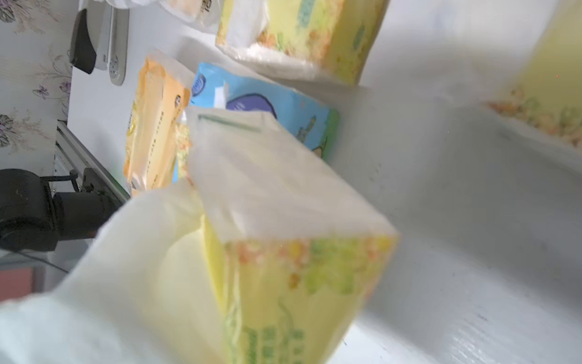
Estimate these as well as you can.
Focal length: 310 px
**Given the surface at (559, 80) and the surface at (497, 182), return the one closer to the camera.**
The surface at (559, 80)

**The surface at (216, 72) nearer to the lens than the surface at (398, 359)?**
No

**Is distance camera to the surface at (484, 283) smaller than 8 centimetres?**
No

